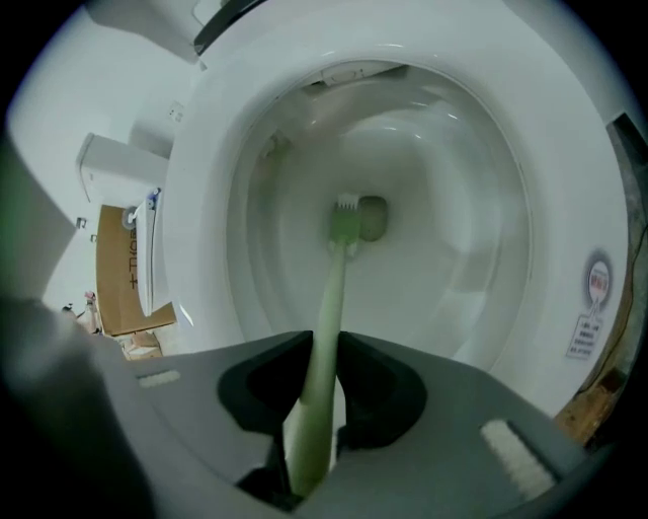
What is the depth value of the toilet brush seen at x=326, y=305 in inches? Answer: Roughly 4.7 inches
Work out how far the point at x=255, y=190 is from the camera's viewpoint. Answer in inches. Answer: Roughly 8.0 inches
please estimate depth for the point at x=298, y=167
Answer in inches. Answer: Roughly 9.3 inches
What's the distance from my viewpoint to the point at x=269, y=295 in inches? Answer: Roughly 7.8 inches
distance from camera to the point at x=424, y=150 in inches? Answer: Roughly 7.4 inches
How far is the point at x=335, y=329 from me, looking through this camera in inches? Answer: Roughly 4.2 inches
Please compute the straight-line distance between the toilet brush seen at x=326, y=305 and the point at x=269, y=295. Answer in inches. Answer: Roughly 4.3 inches
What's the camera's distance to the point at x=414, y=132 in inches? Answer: Roughly 7.0 inches
